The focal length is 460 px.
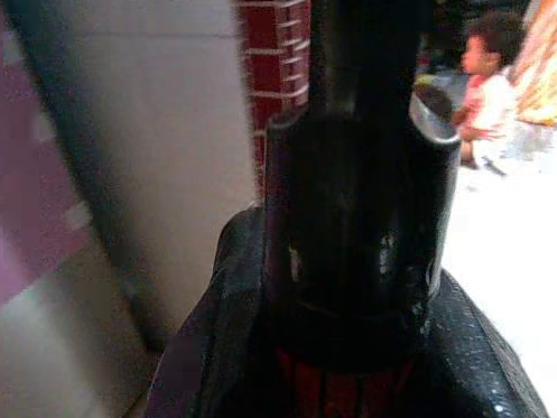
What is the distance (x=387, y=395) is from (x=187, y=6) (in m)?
0.554

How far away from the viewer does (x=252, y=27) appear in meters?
0.503

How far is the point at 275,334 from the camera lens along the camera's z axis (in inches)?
2.40

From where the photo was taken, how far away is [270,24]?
492 mm

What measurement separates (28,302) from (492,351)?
0.674m

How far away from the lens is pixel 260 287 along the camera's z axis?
66mm

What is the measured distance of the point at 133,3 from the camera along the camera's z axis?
572 millimetres

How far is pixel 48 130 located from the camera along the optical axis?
1.993 ft

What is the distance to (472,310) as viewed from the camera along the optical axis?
0.065 m

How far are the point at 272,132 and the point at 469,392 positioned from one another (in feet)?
0.133

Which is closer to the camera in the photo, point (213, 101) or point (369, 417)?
point (369, 417)

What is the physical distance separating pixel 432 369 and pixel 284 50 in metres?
0.486

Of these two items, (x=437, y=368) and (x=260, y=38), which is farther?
(x=260, y=38)

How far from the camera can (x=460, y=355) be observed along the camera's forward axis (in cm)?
5.7

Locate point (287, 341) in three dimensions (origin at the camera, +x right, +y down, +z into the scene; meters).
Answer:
(0.001, 0.017, 0.060)

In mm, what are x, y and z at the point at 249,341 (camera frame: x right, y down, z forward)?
(-4, 17, 59)

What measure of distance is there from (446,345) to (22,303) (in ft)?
2.180

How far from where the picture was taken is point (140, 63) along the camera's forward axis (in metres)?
0.619

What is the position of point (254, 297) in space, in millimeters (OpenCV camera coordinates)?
(-3, 13, 65)

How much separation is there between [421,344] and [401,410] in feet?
0.033

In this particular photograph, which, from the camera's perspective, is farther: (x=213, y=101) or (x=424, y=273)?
(x=213, y=101)
